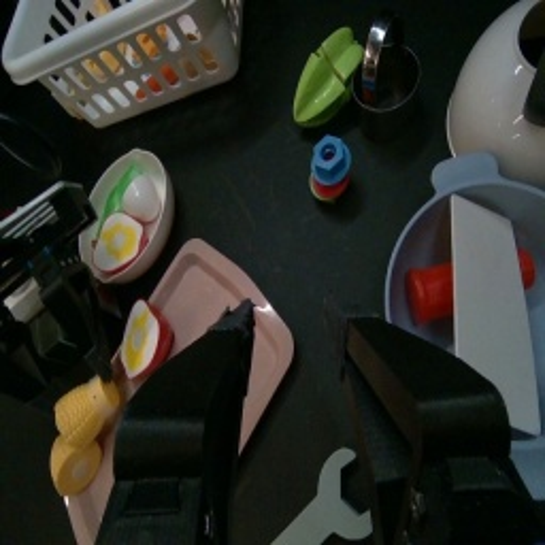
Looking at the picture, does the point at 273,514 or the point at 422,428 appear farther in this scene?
the point at 273,514

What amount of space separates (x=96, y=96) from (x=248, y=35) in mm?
177

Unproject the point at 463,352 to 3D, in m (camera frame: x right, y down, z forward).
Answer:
(0.100, 0.029, 0.175)

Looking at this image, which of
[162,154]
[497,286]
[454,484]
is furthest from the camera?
[162,154]

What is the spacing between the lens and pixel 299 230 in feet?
0.94

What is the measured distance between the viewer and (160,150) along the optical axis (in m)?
0.37

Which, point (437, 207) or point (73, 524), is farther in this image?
point (73, 524)

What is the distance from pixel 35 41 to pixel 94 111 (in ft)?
0.24

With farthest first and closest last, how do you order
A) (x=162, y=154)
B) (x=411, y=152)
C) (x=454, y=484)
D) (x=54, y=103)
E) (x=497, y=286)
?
(x=54, y=103)
(x=162, y=154)
(x=411, y=152)
(x=497, y=286)
(x=454, y=484)

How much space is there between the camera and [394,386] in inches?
3.36

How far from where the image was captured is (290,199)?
0.30 meters

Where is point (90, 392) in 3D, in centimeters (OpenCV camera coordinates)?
(-15.4, 7.2, 28.2)

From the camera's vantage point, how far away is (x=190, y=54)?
323mm

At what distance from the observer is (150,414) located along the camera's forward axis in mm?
74

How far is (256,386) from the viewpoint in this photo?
0.26 metres

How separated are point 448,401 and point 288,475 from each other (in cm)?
18.6

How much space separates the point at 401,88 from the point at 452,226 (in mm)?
128

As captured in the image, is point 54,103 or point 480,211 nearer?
point 480,211

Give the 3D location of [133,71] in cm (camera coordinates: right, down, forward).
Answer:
(-14.2, -16.0, 33.9)

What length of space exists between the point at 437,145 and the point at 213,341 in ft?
0.77

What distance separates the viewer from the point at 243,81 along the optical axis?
355mm

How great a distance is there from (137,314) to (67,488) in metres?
0.12

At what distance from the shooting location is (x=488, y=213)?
0.665 feet
